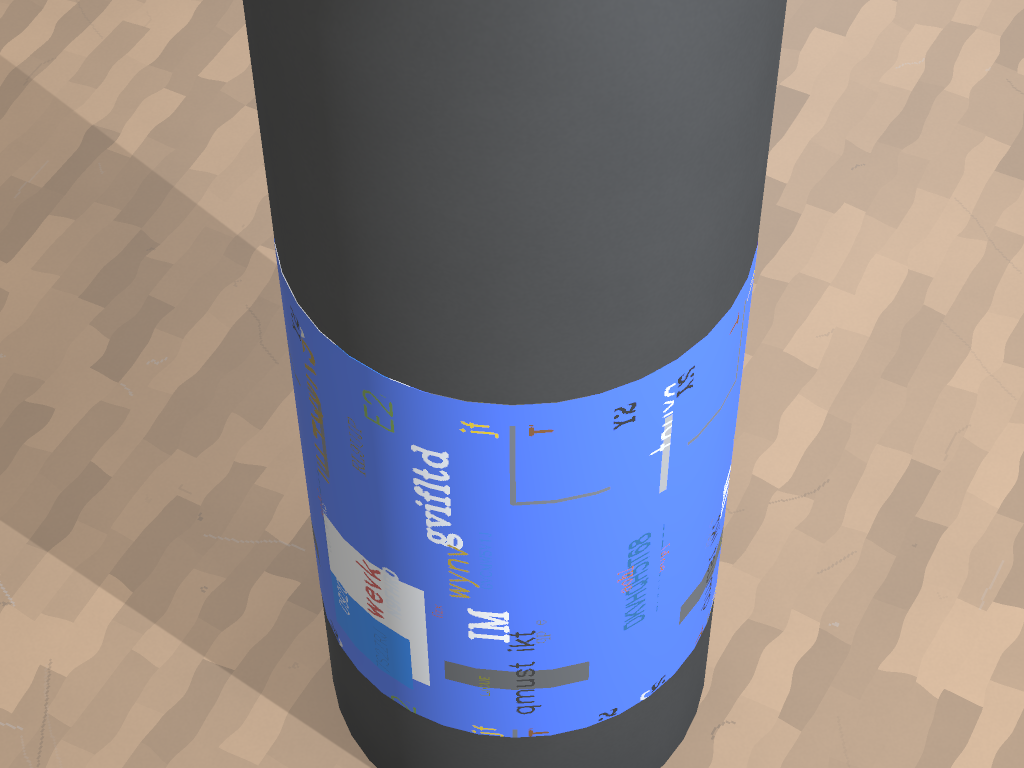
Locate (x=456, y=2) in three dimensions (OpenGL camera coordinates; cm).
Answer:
(-0.8, 5.4, -31.9)

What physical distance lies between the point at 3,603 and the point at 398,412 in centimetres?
18.7

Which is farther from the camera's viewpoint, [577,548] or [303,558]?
[303,558]

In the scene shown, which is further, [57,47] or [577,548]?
[57,47]

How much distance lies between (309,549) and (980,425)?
17.2cm

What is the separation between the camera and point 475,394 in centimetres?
38.3

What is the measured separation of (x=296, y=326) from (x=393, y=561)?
0.06m

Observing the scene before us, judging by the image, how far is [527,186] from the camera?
341 mm

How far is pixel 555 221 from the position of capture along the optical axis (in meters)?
0.35

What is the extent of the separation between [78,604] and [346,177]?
0.22 m

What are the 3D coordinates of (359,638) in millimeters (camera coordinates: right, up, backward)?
(-32, -53, -472)

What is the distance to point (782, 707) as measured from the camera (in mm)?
524

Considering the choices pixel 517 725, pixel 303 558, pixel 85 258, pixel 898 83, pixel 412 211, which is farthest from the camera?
pixel 898 83

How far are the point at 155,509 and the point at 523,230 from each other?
235mm

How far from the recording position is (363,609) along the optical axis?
46.0cm

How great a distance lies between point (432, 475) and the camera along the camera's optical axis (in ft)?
1.33

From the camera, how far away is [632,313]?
14.64 inches

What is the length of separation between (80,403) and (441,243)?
249mm

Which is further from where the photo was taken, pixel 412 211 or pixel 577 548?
pixel 577 548

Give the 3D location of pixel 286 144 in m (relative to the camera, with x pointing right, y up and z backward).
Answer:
(-0.036, 0.038, -0.363)

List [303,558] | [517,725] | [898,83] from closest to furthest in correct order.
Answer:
[517,725] < [303,558] < [898,83]

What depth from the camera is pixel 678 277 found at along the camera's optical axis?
37.2cm

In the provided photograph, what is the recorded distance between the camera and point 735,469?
566 millimetres
